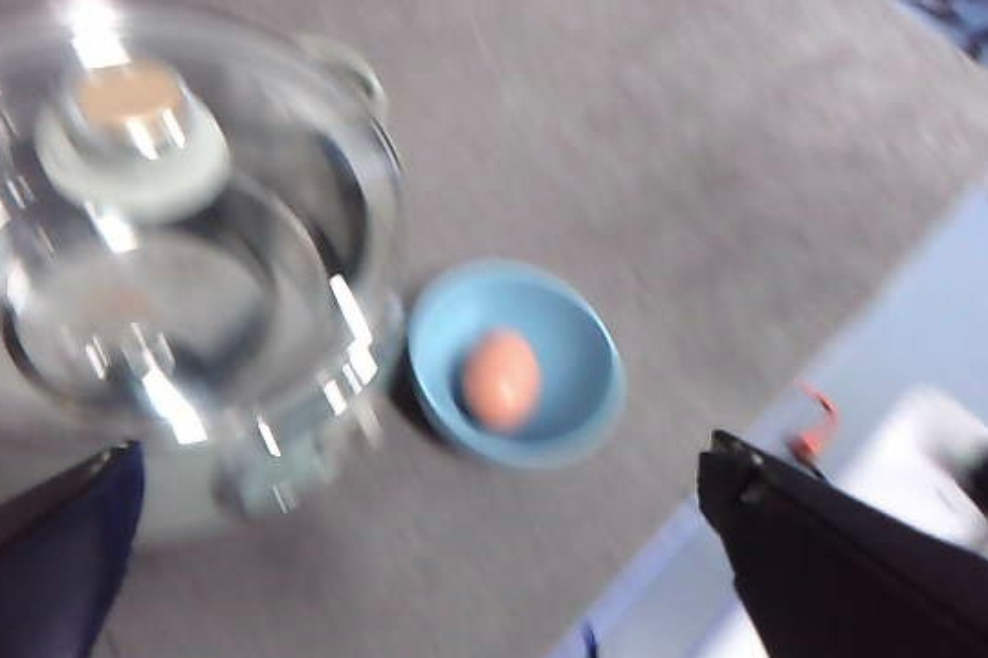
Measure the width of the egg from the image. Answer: 5 cm or so.
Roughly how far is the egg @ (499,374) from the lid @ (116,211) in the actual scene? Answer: Straight line: 22 cm.
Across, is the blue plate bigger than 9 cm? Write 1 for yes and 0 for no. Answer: 1
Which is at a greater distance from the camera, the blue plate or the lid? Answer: The blue plate is the farther one.
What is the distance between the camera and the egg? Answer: Estimated at 46 cm.
